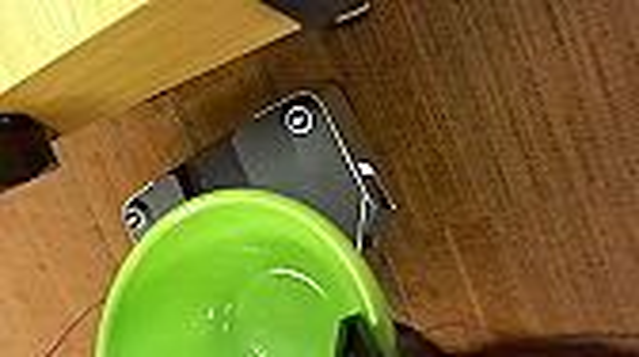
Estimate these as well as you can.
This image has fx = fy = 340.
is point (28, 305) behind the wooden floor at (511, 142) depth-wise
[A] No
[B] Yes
B
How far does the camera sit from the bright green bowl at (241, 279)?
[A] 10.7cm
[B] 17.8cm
B
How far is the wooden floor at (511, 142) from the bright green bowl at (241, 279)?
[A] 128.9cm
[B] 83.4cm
B
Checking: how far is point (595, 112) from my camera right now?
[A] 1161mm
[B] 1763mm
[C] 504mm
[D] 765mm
D
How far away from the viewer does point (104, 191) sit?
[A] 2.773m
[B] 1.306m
B
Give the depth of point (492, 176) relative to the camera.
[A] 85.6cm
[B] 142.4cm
A
